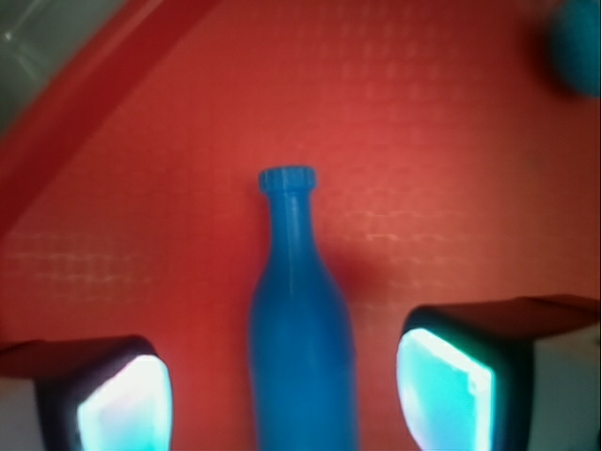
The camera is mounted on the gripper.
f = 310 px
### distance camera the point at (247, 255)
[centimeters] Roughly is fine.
~12 cm

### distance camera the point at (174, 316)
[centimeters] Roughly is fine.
~12 cm

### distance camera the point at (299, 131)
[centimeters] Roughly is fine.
~12 cm

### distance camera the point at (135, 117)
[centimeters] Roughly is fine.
~12 cm

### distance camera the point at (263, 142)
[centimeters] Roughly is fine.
~12 cm

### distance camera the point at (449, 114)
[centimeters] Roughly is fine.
~12 cm

